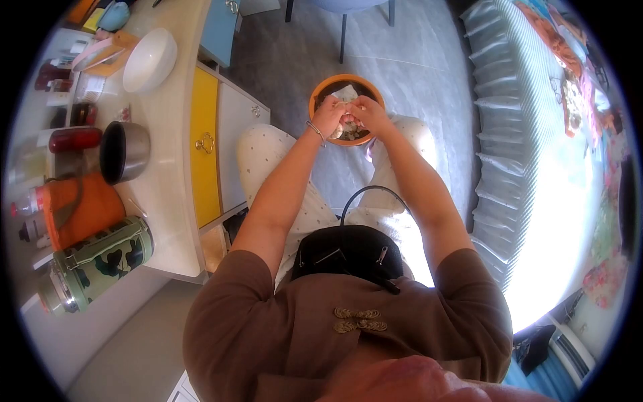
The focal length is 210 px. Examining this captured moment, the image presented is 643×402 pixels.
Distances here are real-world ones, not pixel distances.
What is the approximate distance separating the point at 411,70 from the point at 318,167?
29.31 inches

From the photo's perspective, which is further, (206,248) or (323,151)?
(323,151)

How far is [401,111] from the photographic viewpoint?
0.897 meters

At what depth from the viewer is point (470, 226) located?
97.6 centimetres

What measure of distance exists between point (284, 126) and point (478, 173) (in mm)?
1095

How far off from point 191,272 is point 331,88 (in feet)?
2.361

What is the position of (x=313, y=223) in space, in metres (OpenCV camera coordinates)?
(-0.016, 0.037, 0.470)

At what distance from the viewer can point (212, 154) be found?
41.0cm

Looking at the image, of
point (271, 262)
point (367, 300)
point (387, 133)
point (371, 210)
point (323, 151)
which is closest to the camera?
point (367, 300)

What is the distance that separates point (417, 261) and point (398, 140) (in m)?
0.288

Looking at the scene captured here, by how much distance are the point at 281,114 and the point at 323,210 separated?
663mm

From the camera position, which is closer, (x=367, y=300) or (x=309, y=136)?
(x=367, y=300)

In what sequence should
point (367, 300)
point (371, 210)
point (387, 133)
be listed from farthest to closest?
point (371, 210), point (387, 133), point (367, 300)

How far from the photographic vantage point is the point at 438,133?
910 mm

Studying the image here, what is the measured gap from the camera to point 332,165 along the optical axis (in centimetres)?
98.1

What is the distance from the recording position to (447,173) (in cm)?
94.4

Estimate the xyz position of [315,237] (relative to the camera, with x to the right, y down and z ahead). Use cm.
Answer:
(-1.1, 6.0, 41.9)

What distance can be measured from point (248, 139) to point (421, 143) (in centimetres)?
39.0

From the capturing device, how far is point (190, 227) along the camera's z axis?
0.285 m

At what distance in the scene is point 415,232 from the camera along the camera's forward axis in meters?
0.438

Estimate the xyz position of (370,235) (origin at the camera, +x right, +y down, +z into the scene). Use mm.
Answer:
(104, 58, 418)

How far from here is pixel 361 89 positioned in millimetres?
672

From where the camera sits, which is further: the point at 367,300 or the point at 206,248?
the point at 206,248
